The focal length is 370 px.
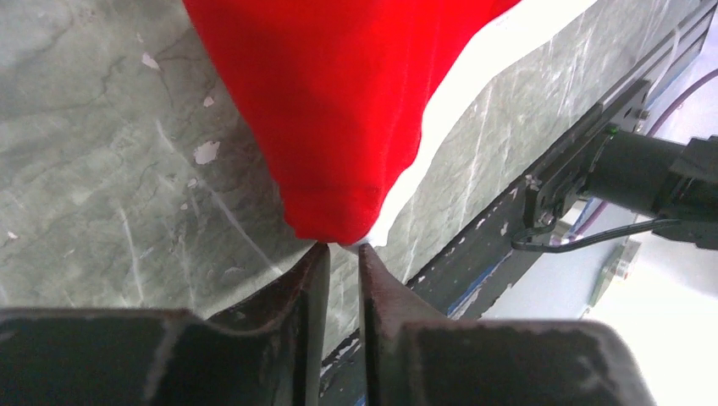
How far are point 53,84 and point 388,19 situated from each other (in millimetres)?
80

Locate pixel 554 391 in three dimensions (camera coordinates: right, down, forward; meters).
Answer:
(0.016, 0.016, 0.030)

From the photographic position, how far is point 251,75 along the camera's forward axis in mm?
94

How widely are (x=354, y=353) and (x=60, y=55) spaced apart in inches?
7.52

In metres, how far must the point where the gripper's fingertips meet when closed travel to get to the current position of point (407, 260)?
0.073

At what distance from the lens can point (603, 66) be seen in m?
0.285

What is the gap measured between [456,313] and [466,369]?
26.5 cm

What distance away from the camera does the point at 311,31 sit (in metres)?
0.085

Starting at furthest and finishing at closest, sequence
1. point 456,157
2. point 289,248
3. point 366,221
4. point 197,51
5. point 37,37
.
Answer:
point 456,157
point 289,248
point 366,221
point 197,51
point 37,37

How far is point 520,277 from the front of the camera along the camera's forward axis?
351 millimetres

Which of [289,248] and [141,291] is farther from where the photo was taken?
[289,248]

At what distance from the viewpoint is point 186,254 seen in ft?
0.396

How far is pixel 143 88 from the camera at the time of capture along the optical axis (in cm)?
9.4

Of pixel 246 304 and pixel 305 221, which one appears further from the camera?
pixel 305 221

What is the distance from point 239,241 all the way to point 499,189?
0.607 feet

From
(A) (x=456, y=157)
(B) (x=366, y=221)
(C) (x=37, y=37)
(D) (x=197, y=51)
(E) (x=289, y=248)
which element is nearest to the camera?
(C) (x=37, y=37)

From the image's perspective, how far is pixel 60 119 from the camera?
8.6cm

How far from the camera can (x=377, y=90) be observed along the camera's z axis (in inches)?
3.92

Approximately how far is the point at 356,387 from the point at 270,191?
0.161 meters

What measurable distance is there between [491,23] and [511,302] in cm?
29.2

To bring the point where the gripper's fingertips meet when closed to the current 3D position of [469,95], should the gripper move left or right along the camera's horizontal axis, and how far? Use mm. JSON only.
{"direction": "right", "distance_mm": 60}

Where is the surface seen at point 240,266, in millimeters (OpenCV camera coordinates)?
(-44, 23, 137)

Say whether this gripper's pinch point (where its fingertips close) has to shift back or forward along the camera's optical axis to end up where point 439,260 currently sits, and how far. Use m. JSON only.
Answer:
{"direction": "forward", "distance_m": 0.087}

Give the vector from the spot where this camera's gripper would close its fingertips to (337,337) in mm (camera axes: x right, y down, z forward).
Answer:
(-5, 54, 48)

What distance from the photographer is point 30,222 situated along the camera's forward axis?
0.296 ft

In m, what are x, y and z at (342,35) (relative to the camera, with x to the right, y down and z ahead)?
(-0.004, -0.041, 0.088)

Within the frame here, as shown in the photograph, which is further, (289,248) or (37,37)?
(289,248)
